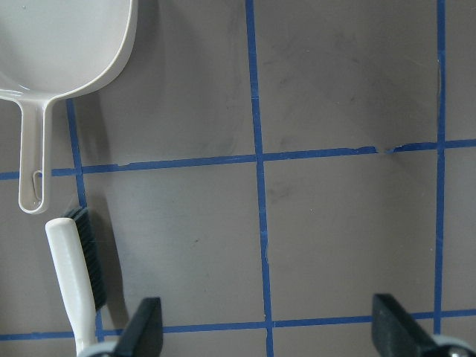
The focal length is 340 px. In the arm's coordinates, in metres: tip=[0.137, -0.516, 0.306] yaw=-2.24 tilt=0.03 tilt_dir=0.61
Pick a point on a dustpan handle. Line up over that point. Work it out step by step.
Dustpan handle: pixel (35, 167)
Spot straight below the gripper: (256, 202)
Error right in the picture ≈ -0.256 m
Error up in the picture ≈ 0.053 m
Picture right, in the arm's axes = (cos(yaw), sin(yaw)) = (cos(-2.24), sin(-2.24)) = (-0.620, -0.784)
Picture up, in the arm's axes = (-sin(yaw), cos(yaw)) = (0.784, -0.620)
Move = error right × picture right + error up × picture up = -0.256 × (-0.620, -0.784) + 0.053 × (0.784, -0.620) = (0.200, 0.168) m
Target = tip + move = (0.137, -0.516) + (0.200, 0.168) = (0.337, -0.348) m
Length of the move = √(0.200² + 0.168²) = 0.261 m
Lined up already (within 0.02 m)? 0.261 ≥ 0.02, so no
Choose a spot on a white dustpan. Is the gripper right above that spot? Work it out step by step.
White dustpan: pixel (63, 48)
Spot straight below the gripper: (256, 202)
Error right in the picture ≈ -0.245 m
Error up in the picture ≈ 0.204 m
Picture right, in the arm's axes = (cos(yaw), sin(yaw)) = (cos(-2.24), sin(-2.24)) = (-0.620, -0.784)
Picture up, in the arm's axes = (-sin(yaw), cos(yaw)) = (0.784, -0.620)
Move = error right × picture right + error up × picture up = -0.245 × (-0.620, -0.784) + 0.204 × (0.784, -0.620) = (0.312, 0.066) m
Target = tip + move = (0.137, -0.516) + (0.312, 0.066) = (0.449, -0.450) m
Length of the move = √(0.312² + 0.066²) = 0.319 m
Lined up (within 0.02 m)? 0.319 ≥ 0.02, so no
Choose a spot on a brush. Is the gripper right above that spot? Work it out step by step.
Brush: pixel (71, 241)
Spot straight below the gripper: (256, 202)
Error right in the picture ≈ -0.229 m
Error up in the picture ≈ -0.038 m
Picture right, in the arm's axes = (cos(yaw), sin(yaw)) = (cos(-2.24), sin(-2.24)) = (-0.620, -0.784)
Picture up, in the arm's axes = (-sin(yaw), cos(yaw)) = (0.784, -0.620)
Move = error right × picture right + error up × picture up = -0.229 × (-0.620, -0.784) + (-0.038) × (0.784, -0.620) = (0.112, 0.203) m
Target = tip + move = (0.137, -0.516) + (0.112, 0.203) = (0.249, -0.313) m
Length of the move = √(0.112² + 0.203²) = 0.232 m
Lined up (within 0.02 m)? 0.232 ≥ 0.02, so no
